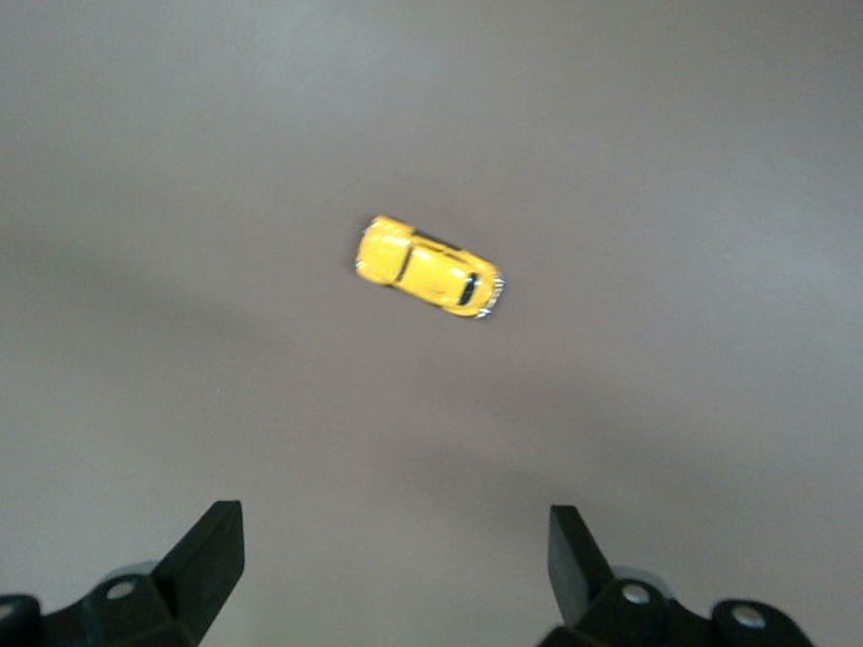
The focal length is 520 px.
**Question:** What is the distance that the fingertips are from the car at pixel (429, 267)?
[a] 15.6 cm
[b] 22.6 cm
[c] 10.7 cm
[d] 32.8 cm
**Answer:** b

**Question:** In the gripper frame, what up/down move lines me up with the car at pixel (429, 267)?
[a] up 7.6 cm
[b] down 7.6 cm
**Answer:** a

